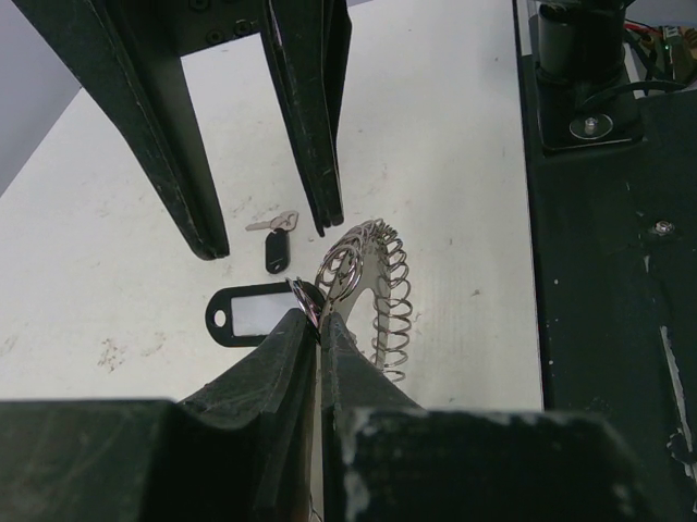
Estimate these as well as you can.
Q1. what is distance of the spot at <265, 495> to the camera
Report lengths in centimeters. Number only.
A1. 6.1

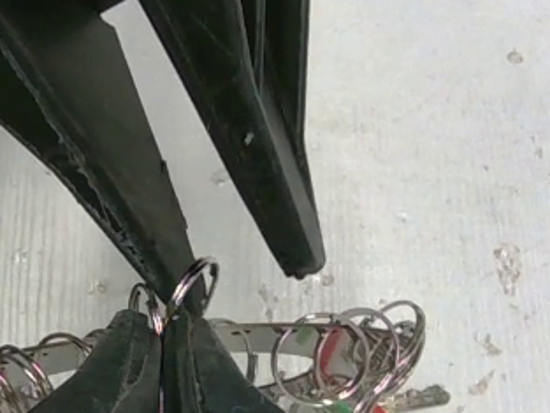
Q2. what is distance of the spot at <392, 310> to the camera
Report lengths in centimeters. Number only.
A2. 31.5

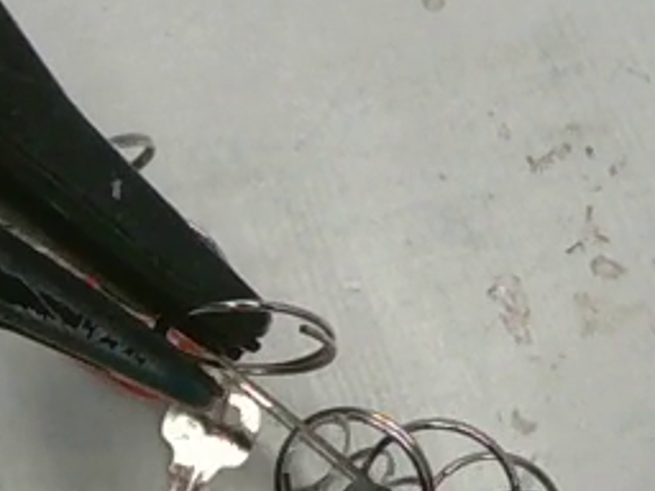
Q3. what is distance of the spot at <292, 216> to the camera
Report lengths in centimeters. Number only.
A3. 33.1

